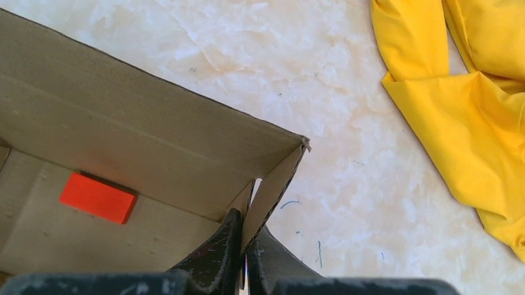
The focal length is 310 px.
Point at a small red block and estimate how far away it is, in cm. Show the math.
Location: (88, 195)
Edge pixels: (65, 186), (130, 211)
Apparent span = √((130 - 65)² + (211 - 186)²) = 70 px
Physical span ≈ 5.1 cm
Depth = focal length · physical span / apparent span = 310 · 5.1 / 70 = 22.6 cm
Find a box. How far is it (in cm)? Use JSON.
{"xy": [65, 111], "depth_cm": 15.0}
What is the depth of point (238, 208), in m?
0.17
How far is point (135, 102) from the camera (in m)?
0.12
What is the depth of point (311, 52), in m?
0.32
